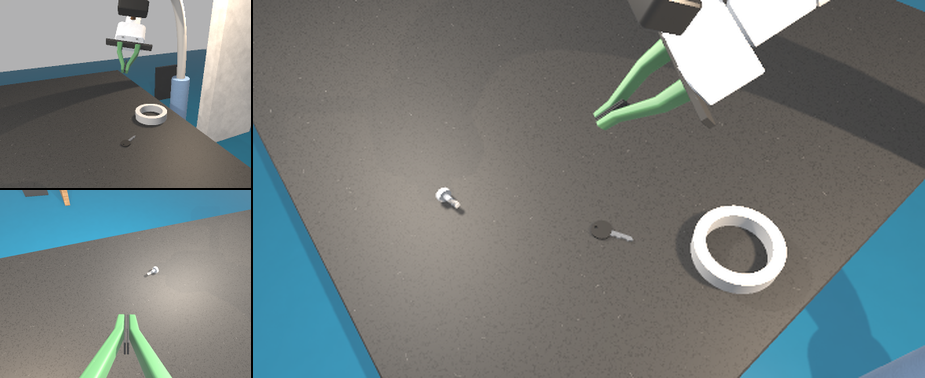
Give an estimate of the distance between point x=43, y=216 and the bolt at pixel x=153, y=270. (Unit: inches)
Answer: 60.8
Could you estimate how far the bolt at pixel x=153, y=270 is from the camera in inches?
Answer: 14.9
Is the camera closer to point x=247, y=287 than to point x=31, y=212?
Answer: Yes
